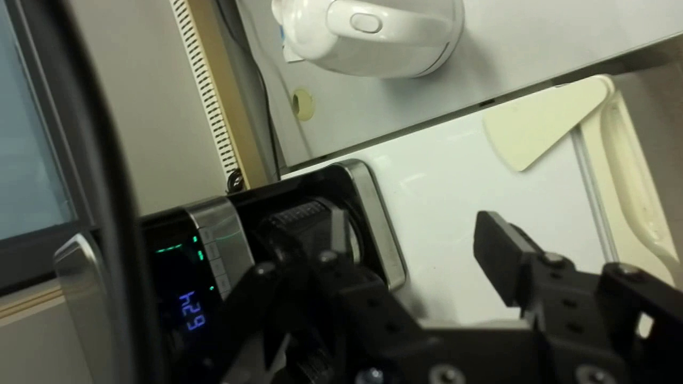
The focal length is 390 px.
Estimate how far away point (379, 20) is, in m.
0.382
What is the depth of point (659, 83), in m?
0.422
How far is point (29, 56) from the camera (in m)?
0.643
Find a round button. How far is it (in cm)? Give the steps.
Pixel: (366, 23)
Edges: (350, 21), (381, 25)
Size in pixels = √((381 - 350)² + (25 - 21)²) = 31 px
Physical size ≈ 3.1 cm
Distance from the camera = focal length · physical size / size in pixels = 390 · 3.1 / 31 = 39.0 cm
